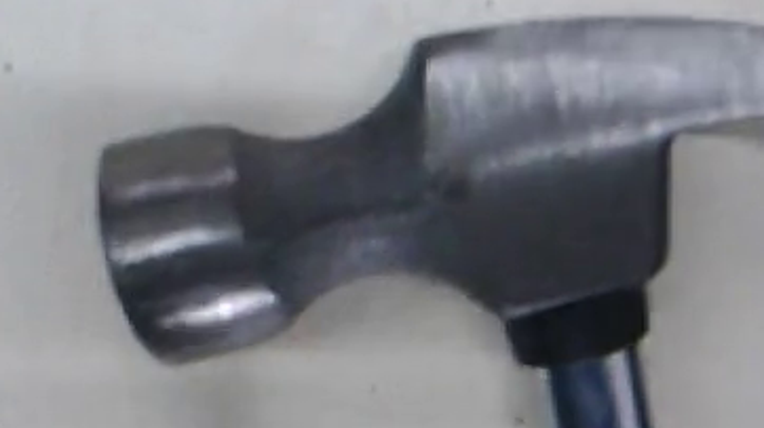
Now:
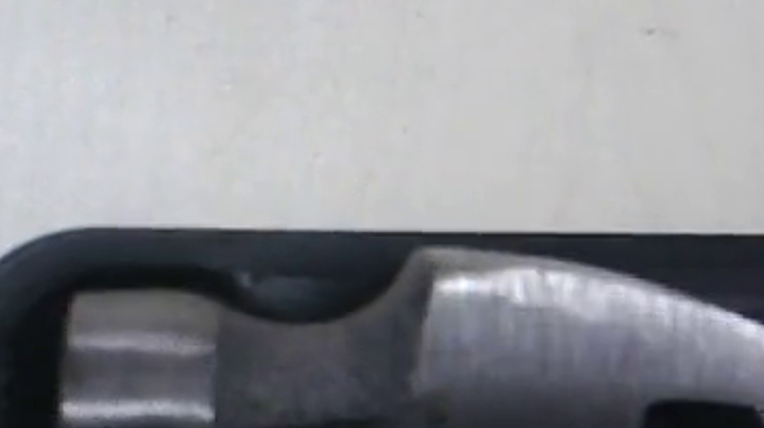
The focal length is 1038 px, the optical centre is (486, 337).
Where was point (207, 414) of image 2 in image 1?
moved
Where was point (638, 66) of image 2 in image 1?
out of view
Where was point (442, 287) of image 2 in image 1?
moved
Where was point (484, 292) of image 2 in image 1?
moved
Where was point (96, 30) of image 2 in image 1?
out of view
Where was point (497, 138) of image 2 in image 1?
out of view
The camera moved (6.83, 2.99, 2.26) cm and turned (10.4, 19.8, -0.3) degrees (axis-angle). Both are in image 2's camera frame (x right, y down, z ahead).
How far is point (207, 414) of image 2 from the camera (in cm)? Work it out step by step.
In image 1: it moved, so can't triangulate
Depth ≈ 9.4 cm
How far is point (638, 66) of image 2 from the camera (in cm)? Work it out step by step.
In image 1: out of view, so can't triangulate
Depth ≈ 17.7 cm
